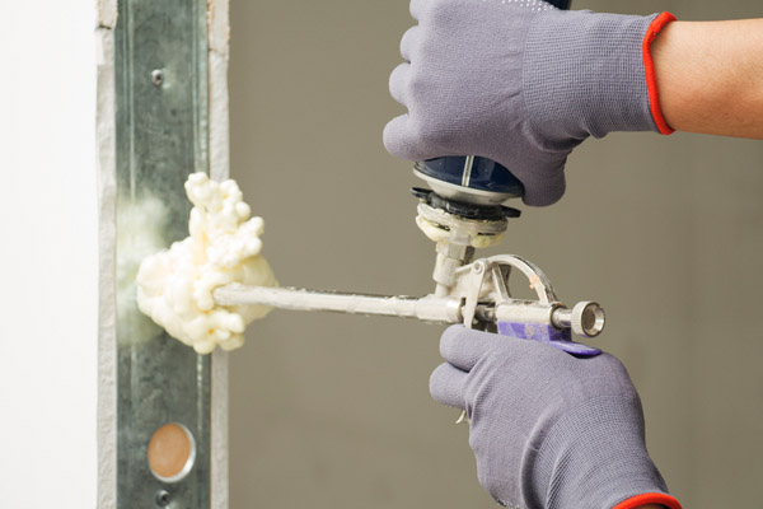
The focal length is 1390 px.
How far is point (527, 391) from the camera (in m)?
0.764
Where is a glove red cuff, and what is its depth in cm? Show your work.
Pixel: (651, 70)
Edge pixels: (654, 19), (661, 132)
Size in pixels = sqrt((661 - 654)^2 + (132 - 19)^2) = 113 px
True size: about 6.0 cm
Depth = focal length * true size / size in pixels = 1390 * 6.0 / 113 = 73.8 cm
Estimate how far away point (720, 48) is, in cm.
71.4
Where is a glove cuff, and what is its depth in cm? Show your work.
Pixel: (591, 74)
Edge pixels: (523, 75), (654, 73)
Size in pixels = sqrt((654 - 523)^2 + (75 - 73)^2) = 131 px
True size: about 7.1 cm
Depth = focal length * true size / size in pixels = 1390 * 7.1 / 131 = 75.3 cm
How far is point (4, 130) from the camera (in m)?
1.072
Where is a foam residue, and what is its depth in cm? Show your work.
Pixel: (206, 269)
Edge pixels: (186, 344), (232, 180)
Size in pixels = sqrt((232 - 186)^2 + (344 - 180)^2) = 170 px
True size: about 11.9 cm
Depth = focal length * true size / size in pixels = 1390 * 11.9 / 170 = 97.3 cm
